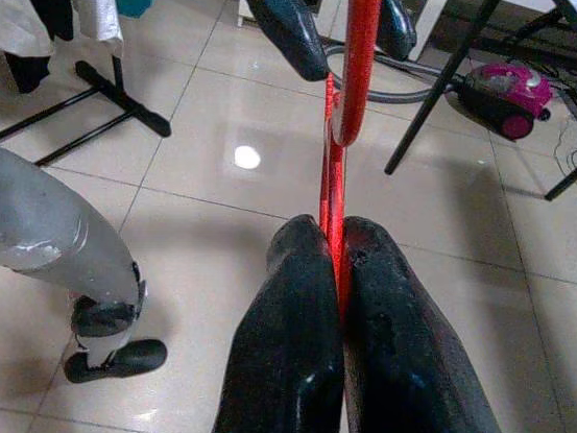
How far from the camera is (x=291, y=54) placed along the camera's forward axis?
0.17 meters

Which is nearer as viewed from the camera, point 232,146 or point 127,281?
point 127,281

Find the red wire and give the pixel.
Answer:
(356, 49)

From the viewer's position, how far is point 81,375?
0.77 metres

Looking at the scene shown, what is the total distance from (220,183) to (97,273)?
0.69 metres

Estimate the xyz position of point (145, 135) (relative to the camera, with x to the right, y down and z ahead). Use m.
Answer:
(-0.416, -0.238, 1.225)

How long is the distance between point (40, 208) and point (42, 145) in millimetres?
866

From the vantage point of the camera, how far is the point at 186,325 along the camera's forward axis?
0.92m

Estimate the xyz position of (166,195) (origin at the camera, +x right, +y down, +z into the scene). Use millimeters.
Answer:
(-317, -56, 1102)

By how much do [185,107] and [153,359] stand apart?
0.80m

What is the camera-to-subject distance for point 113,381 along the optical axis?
0.83 meters

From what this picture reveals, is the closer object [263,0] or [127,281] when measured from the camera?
[263,0]

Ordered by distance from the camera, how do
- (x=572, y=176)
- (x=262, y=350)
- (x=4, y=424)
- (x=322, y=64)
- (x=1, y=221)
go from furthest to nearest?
1. (x=572, y=176)
2. (x=4, y=424)
3. (x=1, y=221)
4. (x=322, y=64)
5. (x=262, y=350)

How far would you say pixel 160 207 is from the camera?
107.8 centimetres

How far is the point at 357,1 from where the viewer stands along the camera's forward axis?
53 mm

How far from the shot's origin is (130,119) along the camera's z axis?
124.9cm

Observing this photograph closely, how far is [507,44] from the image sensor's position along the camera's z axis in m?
0.94

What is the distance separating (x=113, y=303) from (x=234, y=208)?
23.17 inches
